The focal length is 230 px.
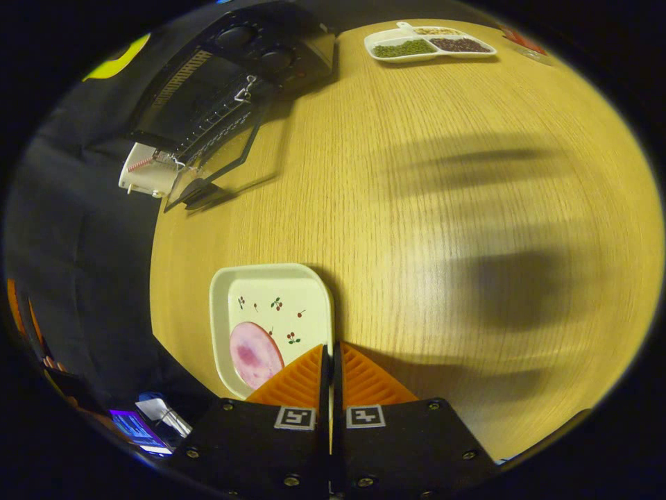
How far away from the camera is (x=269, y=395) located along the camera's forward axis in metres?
0.077

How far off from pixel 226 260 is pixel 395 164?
21.1 centimetres

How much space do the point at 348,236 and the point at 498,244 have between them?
0.098 m

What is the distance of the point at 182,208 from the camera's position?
39.1 cm

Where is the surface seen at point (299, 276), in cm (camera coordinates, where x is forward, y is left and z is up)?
(16.0, 2.5, -2.2)

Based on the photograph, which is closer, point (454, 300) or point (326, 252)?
point (454, 300)

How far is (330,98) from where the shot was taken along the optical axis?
19.4 cm

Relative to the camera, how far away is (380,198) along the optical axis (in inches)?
5.70

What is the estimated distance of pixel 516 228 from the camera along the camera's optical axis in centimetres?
9.2

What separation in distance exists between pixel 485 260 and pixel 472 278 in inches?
0.55

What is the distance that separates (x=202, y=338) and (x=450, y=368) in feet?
1.003

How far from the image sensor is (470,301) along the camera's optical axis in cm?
10.2

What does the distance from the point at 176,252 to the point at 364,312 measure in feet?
1.316

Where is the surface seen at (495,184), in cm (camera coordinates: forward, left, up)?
(10.1, -9.7, 4.5)

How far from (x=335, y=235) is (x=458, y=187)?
9.3cm

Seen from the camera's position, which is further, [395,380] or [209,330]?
[209,330]

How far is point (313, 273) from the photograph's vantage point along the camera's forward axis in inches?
5.66

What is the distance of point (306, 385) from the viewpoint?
0.288 ft

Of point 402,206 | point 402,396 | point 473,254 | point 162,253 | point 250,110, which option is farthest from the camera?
point 162,253

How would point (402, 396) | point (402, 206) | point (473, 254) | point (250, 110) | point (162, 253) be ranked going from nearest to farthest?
1. point (402, 396)
2. point (473, 254)
3. point (402, 206)
4. point (250, 110)
5. point (162, 253)

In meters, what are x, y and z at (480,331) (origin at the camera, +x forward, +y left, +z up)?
(0.095, -0.082, -0.050)

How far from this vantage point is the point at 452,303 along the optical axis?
108 millimetres
